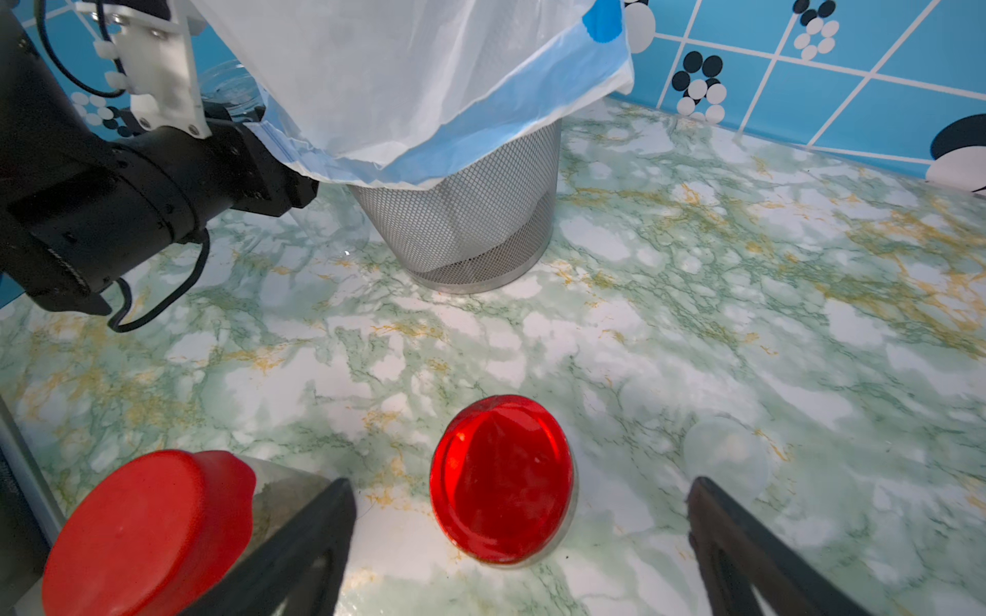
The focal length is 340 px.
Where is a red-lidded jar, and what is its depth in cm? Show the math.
Location: (505, 482)
Edge pixels: (430, 480), (576, 480)
Span in the image = 576 - 430 = 146 px
Actual span ≈ 6.2 cm
Depth = focal length × actual span / span in the image = 340 × 6.2 / 146 = 14.4 cm
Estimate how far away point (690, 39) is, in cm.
44.8
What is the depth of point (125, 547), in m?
0.145
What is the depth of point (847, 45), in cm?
37.7
